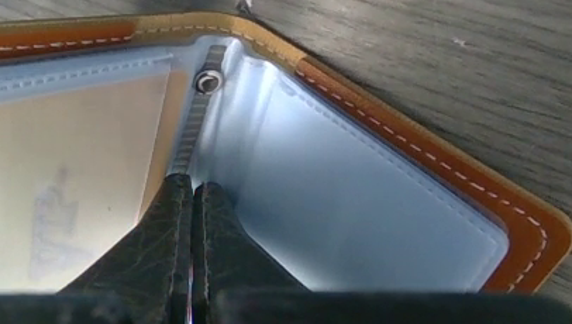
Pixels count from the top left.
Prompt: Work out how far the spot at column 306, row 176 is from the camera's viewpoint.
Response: 5.0 inches

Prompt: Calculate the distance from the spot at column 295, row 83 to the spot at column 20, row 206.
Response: 2.3 inches

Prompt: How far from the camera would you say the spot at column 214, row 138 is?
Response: 5.4 inches

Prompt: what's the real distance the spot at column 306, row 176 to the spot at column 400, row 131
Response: 0.8 inches

